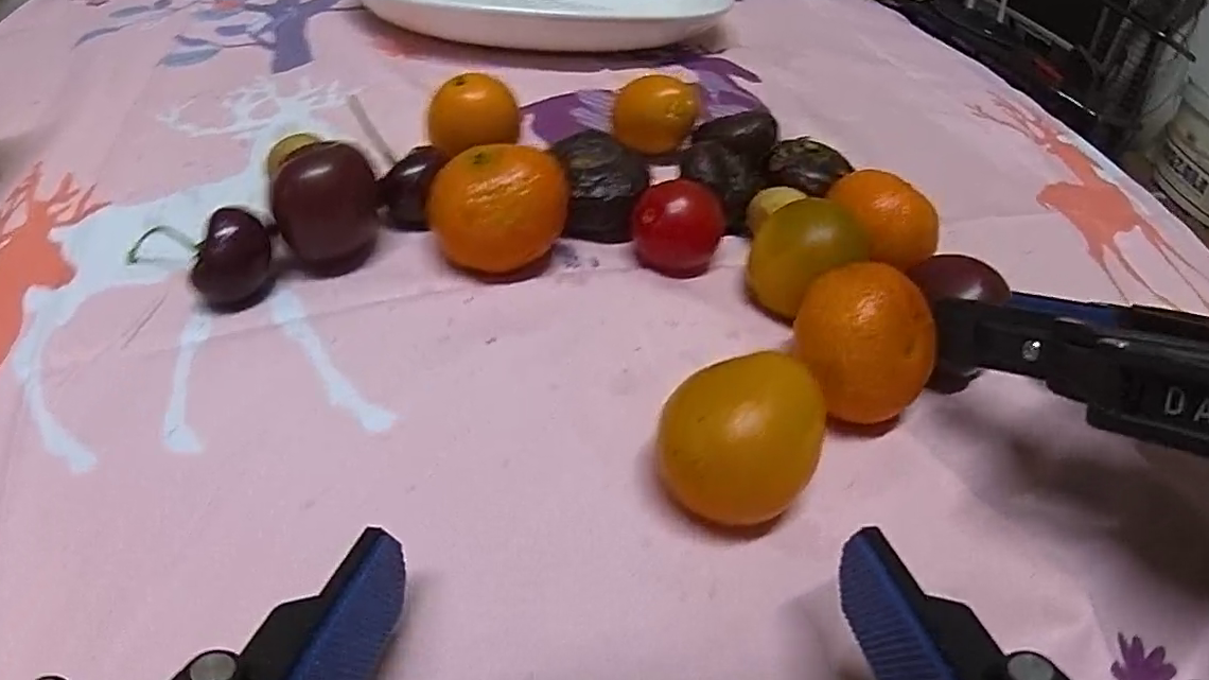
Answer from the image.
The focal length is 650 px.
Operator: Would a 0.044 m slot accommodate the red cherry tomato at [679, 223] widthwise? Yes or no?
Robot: yes
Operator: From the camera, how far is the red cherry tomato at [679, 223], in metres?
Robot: roughly 0.200 m
